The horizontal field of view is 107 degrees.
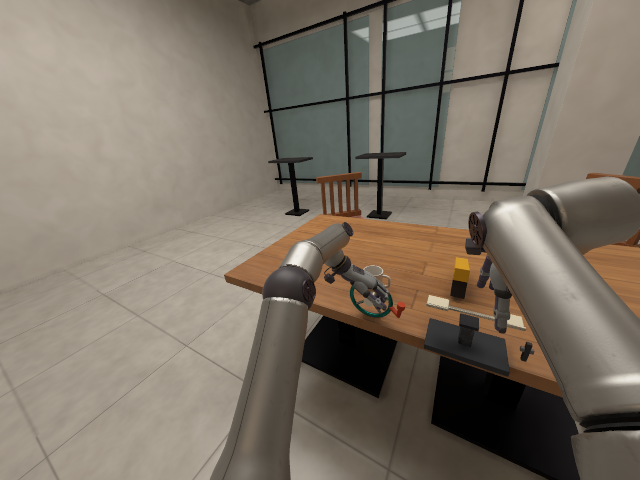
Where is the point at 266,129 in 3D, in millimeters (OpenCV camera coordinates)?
(-1397, -2885, 6170)

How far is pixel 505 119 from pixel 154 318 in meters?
5.585

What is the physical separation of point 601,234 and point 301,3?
649.1 cm

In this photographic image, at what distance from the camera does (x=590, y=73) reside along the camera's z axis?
1.976 m

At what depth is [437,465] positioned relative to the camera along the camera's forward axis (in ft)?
3.608

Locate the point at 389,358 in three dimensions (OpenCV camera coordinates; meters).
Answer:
(0.468, 0.798, 1.591)

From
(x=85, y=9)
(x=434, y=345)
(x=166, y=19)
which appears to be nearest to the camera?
(x=434, y=345)

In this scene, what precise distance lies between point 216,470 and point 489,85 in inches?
209.32

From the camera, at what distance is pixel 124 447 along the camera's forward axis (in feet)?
4.175

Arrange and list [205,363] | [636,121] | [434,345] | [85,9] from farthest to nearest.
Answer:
[85,9]
[636,121]
[205,363]
[434,345]

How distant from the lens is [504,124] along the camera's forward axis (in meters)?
3.907

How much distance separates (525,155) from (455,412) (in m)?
4.446

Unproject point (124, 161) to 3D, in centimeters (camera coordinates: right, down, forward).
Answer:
(-306.1, -122.9, 370.1)

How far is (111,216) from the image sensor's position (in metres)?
3.659

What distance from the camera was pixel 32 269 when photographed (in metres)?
3.041

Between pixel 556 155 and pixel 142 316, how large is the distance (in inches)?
167.34

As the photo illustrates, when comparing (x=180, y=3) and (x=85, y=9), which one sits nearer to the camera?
(x=85, y=9)

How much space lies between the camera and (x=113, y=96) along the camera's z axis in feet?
11.413

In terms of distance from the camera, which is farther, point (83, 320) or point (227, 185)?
point (227, 185)

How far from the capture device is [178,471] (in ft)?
3.805

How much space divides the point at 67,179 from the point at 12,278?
54.13 inches

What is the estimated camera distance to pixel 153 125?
156.22 inches

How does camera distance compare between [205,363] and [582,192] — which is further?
[205,363]
